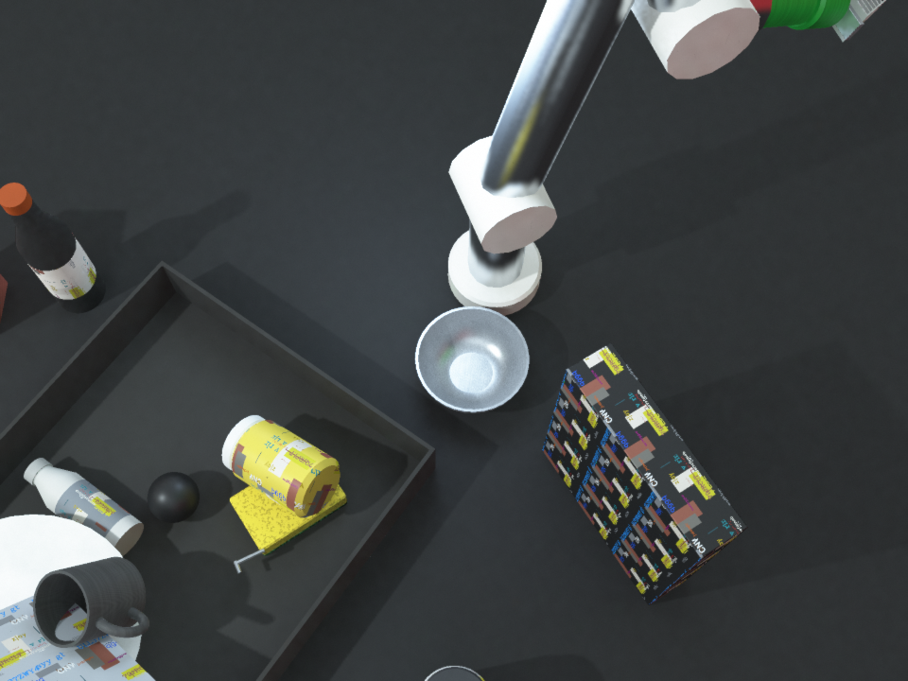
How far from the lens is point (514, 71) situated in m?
1.45

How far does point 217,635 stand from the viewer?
1.14 m

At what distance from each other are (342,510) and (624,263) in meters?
0.47

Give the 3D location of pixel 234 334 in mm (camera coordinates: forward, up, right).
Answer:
(1285, 8, -270)

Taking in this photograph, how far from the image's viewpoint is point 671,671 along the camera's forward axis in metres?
1.14

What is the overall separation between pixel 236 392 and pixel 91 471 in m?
0.19

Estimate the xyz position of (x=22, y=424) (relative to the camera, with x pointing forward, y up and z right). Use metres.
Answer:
(1.174, -0.094, -0.484)

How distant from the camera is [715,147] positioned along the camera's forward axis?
4.608 ft

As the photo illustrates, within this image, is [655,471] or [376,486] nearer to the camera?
[655,471]

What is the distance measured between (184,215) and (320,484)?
437 mm

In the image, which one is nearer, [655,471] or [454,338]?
[655,471]

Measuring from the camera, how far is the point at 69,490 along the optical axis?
3.794ft

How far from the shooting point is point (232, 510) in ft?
3.93

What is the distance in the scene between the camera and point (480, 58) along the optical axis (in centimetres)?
145.8

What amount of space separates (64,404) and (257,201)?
1.153 ft

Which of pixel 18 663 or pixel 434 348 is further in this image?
pixel 434 348

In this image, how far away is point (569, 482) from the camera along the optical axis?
119.7 cm
